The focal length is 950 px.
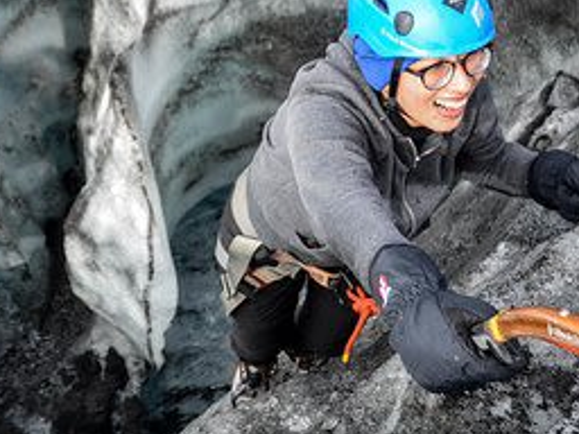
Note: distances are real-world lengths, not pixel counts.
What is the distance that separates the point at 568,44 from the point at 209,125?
172cm

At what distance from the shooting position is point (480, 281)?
268 centimetres

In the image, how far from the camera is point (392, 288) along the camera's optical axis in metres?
1.87

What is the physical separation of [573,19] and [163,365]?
2383mm

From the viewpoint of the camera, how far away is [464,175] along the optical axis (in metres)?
2.83

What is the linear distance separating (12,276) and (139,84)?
125 centimetres

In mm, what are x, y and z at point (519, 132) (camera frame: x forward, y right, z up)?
(3635, 838, 322)

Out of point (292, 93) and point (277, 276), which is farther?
point (277, 276)

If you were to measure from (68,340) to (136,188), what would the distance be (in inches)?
45.8

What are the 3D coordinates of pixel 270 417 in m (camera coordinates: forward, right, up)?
(2.12, -0.05, -0.43)

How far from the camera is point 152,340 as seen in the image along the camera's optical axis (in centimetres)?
403

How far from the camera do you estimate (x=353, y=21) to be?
7.81ft

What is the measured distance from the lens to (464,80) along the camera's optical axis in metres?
2.34

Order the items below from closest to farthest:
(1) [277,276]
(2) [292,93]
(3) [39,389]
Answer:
(2) [292,93] → (1) [277,276] → (3) [39,389]

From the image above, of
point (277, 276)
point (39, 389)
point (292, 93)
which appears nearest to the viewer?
point (292, 93)

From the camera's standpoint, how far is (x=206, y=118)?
14.8 feet

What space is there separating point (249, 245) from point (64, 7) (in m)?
1.73

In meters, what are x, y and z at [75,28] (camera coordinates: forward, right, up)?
(4.08, -0.95, 0.84)

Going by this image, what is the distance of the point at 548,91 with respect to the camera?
3.63m

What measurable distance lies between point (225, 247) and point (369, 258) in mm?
1096

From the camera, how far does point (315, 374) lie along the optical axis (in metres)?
2.27

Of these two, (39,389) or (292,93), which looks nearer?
(292,93)
